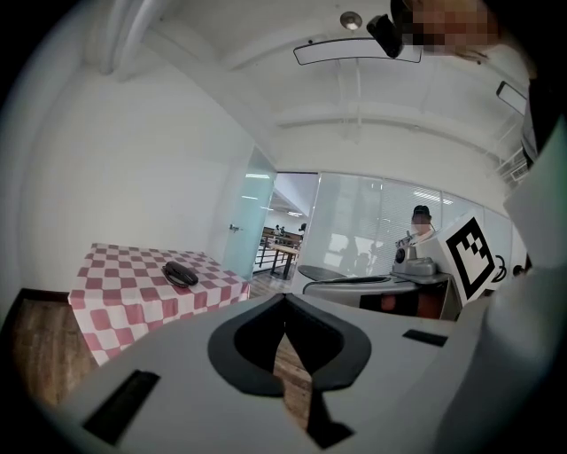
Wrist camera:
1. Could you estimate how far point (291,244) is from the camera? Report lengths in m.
About 3.605 metres.
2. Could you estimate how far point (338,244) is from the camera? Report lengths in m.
About 2.090 metres.
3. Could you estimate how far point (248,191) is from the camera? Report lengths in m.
About 2.121 metres.
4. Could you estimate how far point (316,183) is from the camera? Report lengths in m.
About 2.352 metres.
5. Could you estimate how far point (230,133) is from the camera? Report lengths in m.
About 1.608 metres.
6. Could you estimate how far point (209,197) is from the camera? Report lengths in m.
About 1.602 metres.
